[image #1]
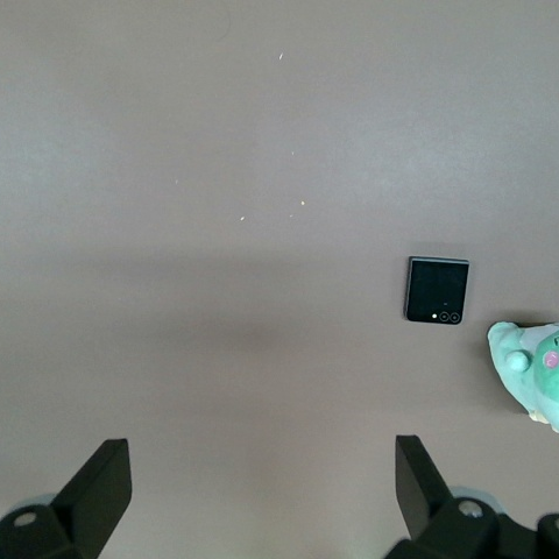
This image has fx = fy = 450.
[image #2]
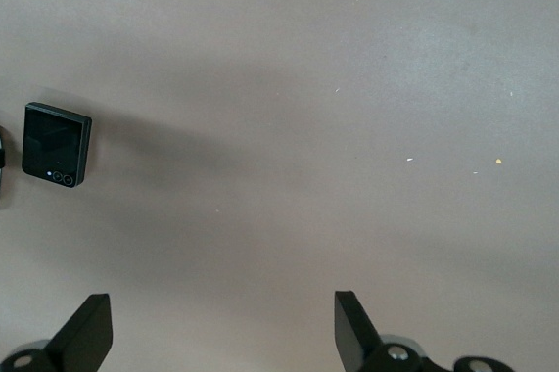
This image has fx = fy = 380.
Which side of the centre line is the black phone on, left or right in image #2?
left
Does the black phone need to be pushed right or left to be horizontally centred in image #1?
left
